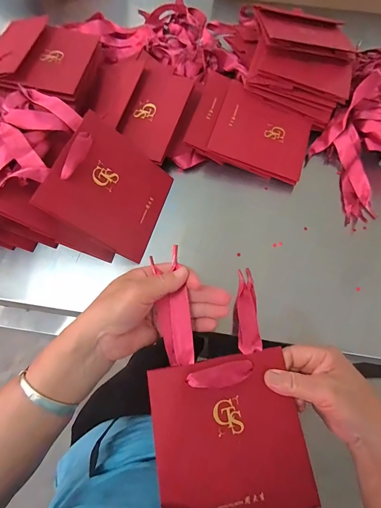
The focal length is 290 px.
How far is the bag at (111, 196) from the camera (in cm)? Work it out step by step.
Opposite edges: (58, 156), (159, 214)
True span ≈ 14.4 cm
Span in the image = √((159 - 58)² + (214 - 156)²) = 116 px
Depth = focal length · true span / span in the image = 290 · 14.4 / 116 = 36.0 cm
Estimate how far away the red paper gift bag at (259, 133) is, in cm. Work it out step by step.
Opposite edges: (217, 116), (306, 151)
True span ≈ 14.1 cm
Span in the image = √((306 - 217)² + (151 - 116)²) = 96 px
Depth = focal length · true span / span in the image = 290 · 14.1 / 96 = 42.6 cm
